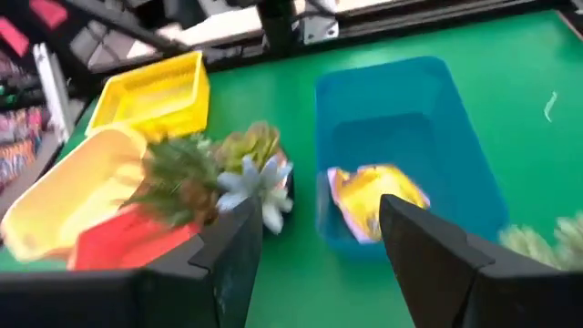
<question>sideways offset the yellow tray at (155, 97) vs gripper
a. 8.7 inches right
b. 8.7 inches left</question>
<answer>b</answer>
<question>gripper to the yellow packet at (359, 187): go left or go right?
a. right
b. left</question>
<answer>a</answer>
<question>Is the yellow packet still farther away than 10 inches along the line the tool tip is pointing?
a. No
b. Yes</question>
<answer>a</answer>
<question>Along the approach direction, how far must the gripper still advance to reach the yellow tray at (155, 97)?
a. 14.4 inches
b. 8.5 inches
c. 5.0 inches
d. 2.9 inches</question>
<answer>a</answer>
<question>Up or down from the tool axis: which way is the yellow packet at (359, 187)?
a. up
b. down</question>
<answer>b</answer>
